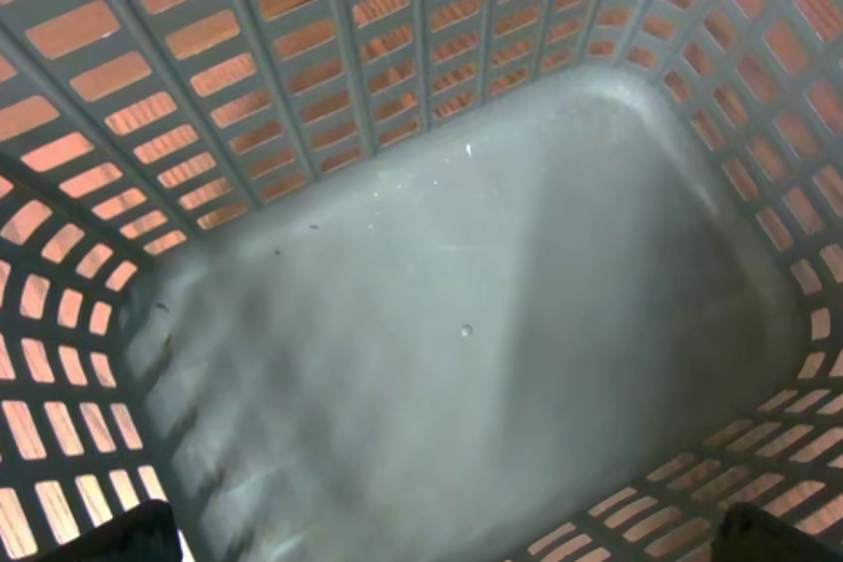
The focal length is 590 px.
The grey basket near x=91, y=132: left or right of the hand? The answer is left.
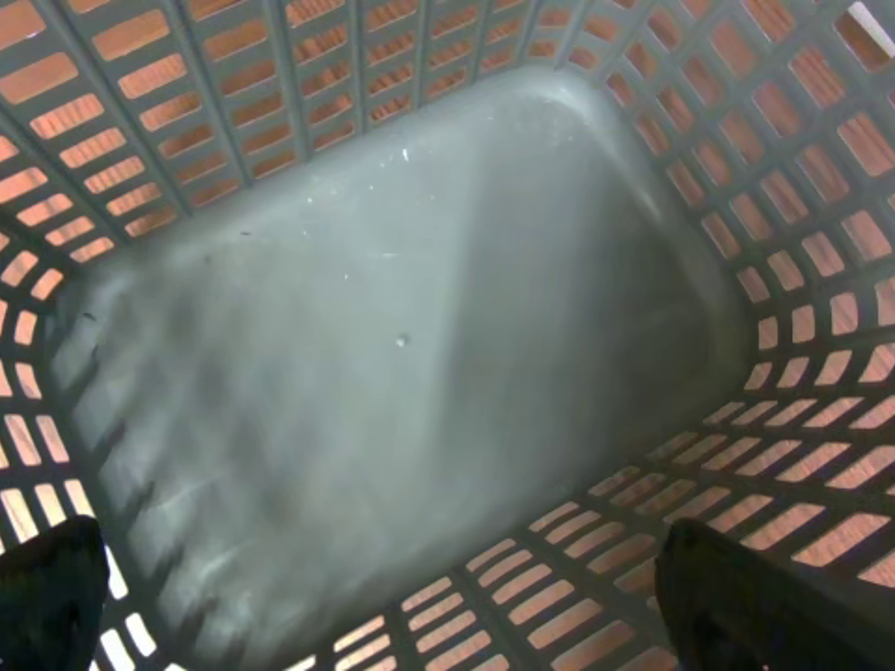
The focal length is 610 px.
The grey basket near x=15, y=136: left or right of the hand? The answer is left.
